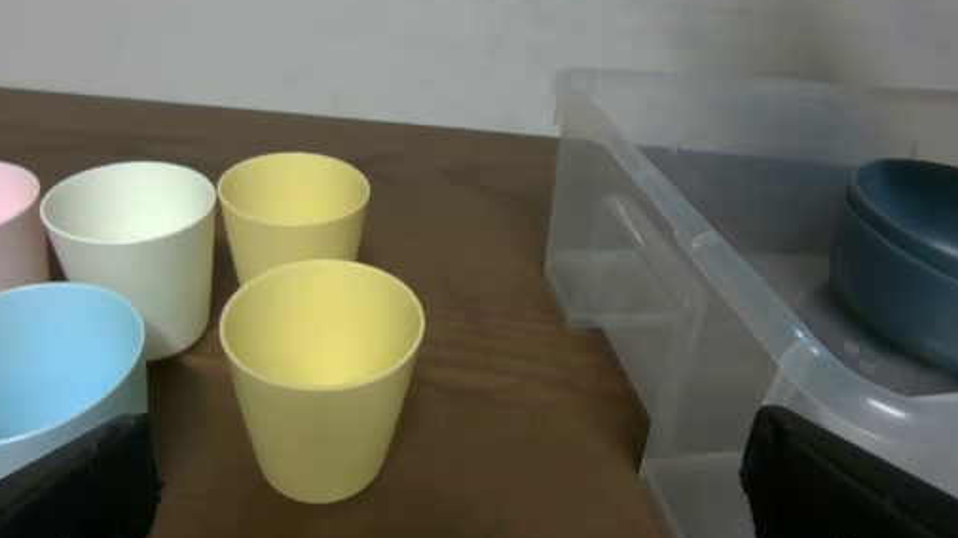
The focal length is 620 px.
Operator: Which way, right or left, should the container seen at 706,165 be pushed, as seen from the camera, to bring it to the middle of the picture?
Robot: left
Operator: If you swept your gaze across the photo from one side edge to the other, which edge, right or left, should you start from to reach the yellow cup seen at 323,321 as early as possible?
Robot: left
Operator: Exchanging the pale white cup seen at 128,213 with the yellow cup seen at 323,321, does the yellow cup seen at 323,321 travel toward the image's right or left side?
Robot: left
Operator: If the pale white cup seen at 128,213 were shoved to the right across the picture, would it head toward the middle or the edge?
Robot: the middle
